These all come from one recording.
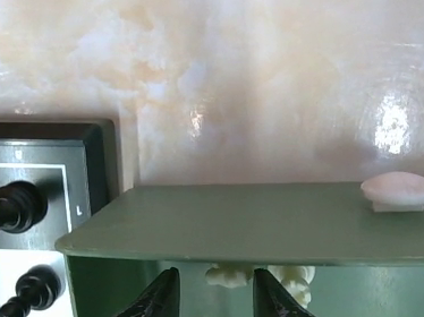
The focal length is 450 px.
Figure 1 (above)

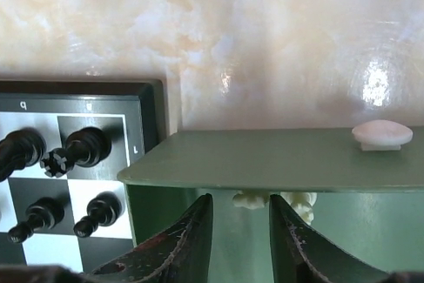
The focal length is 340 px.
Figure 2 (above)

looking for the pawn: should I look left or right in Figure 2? Left.
